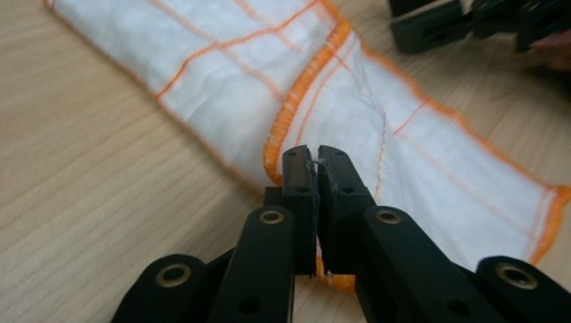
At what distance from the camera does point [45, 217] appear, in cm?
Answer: It's roughly 11.4cm from the lens.
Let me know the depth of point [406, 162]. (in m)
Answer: Roughly 0.154m.
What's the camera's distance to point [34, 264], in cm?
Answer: The depth is 10.5cm.
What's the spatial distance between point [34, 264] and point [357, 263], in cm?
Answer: Best guess: 11.4cm.
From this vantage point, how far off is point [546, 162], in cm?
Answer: Close to 17.9cm.
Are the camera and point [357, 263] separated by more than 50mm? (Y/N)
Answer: Y.
